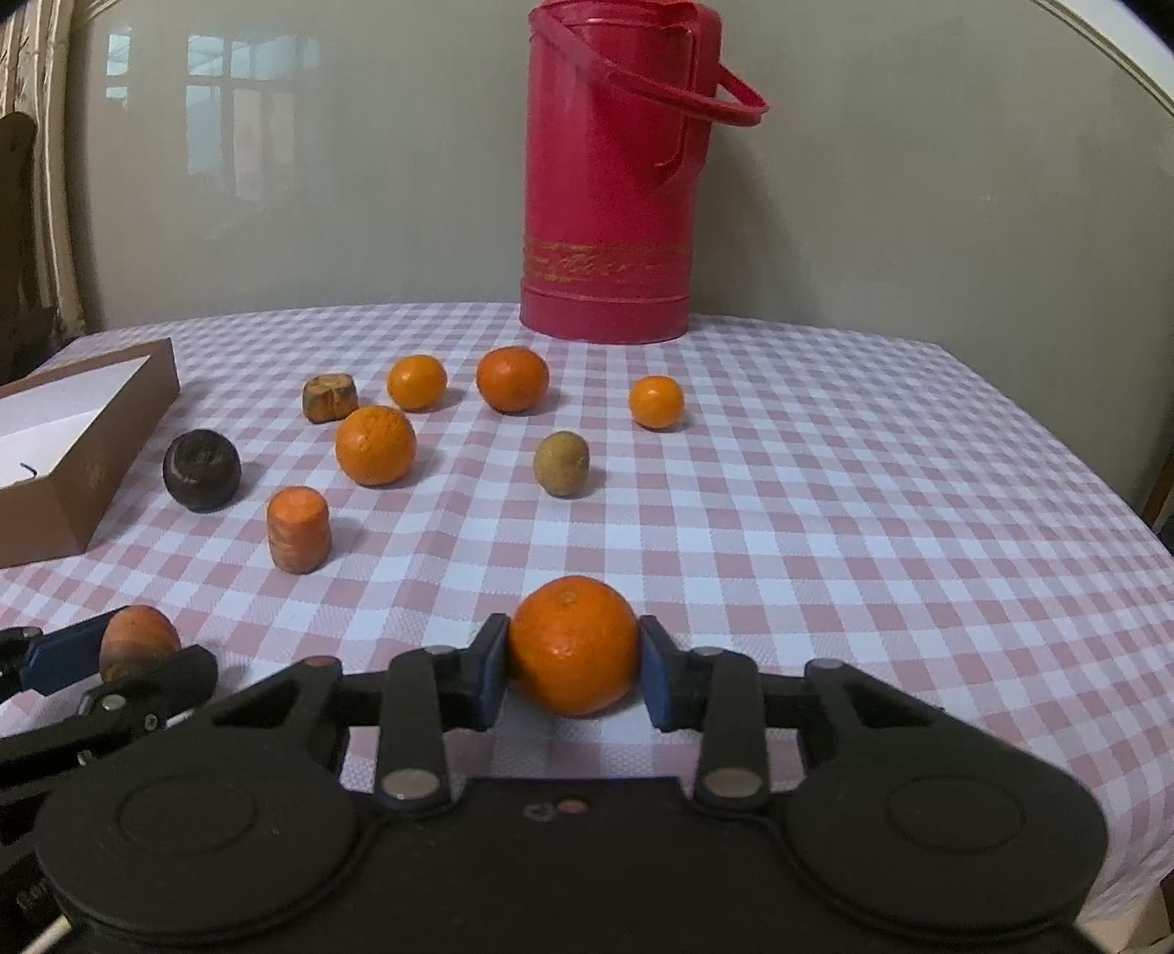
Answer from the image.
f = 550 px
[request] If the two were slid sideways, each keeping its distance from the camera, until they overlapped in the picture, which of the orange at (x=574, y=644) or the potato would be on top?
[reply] The orange.
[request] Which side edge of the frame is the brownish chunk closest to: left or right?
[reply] Left.
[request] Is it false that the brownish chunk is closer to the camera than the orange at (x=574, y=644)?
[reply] Yes.
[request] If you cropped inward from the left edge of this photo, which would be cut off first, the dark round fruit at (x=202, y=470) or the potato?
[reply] The dark round fruit.
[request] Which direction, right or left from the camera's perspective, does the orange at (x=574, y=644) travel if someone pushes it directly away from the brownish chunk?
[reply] Right.
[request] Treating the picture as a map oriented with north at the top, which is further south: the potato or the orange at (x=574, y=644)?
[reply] The orange.
